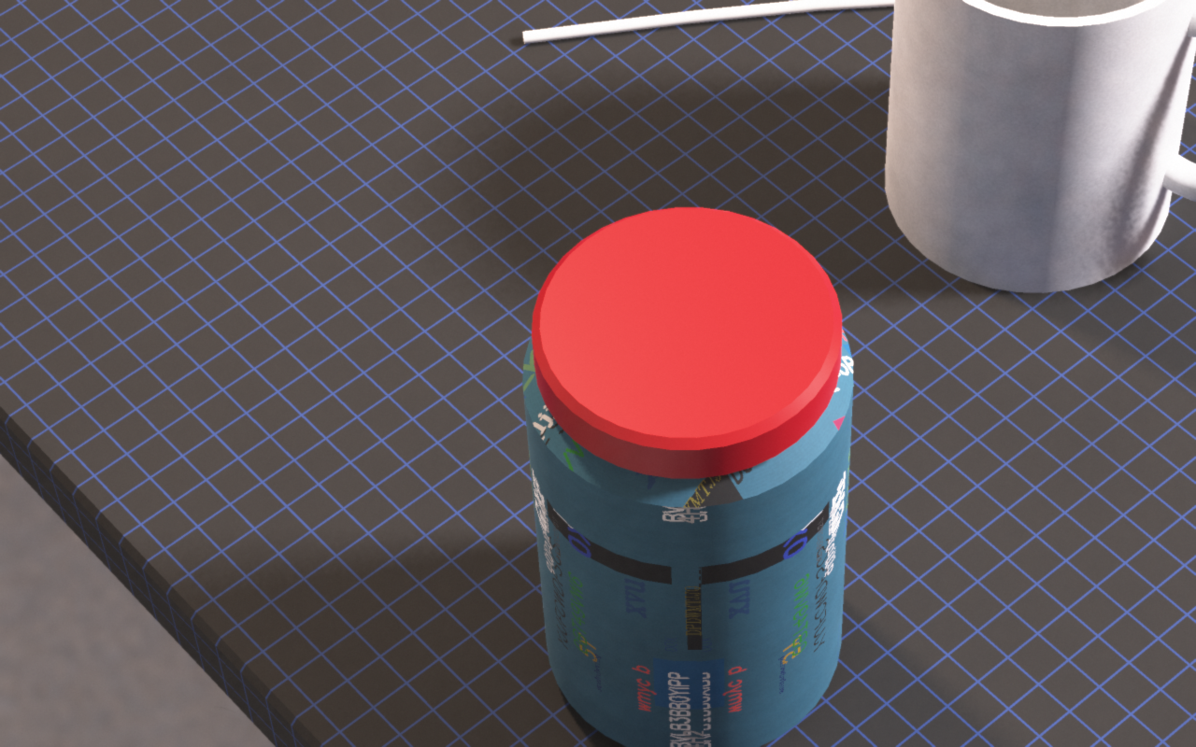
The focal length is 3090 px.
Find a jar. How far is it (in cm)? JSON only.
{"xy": [690, 477], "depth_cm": 70.6}
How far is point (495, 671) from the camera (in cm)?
82.6
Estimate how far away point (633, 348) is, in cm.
71.4
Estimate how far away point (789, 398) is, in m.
0.70
